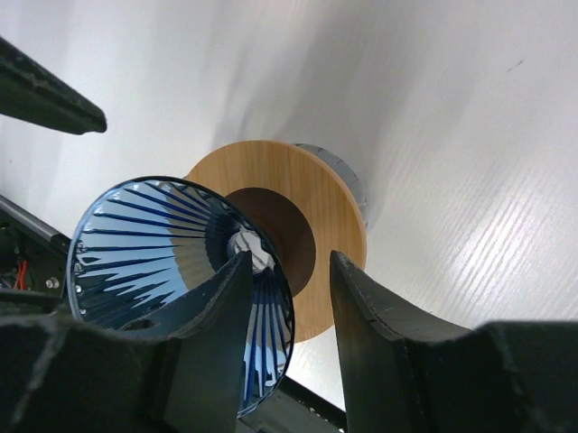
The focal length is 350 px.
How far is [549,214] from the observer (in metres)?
0.238

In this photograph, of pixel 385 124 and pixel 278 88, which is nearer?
pixel 385 124

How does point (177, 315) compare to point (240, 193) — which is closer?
point (177, 315)

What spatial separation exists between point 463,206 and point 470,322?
0.300 ft

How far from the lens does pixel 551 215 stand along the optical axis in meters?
0.238

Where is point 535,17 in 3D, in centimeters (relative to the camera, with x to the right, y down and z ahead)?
(15.3, -12.7, 22.1)

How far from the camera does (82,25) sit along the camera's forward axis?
350 mm

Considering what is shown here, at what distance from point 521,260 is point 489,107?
110 millimetres

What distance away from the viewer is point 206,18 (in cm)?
30.1

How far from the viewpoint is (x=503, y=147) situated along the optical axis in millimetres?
241

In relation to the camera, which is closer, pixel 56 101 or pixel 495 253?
pixel 56 101

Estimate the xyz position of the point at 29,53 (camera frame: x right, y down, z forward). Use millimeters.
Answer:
(-289, -182, 384)

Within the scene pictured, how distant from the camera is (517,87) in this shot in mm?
231

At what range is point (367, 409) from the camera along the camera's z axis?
7.4 cm

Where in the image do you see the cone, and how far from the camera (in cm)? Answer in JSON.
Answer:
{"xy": [135, 244], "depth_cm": 15.9}

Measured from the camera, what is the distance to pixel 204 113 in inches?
12.55

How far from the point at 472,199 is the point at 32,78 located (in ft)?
0.845

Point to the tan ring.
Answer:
[316,189]

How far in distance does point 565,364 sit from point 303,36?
290mm
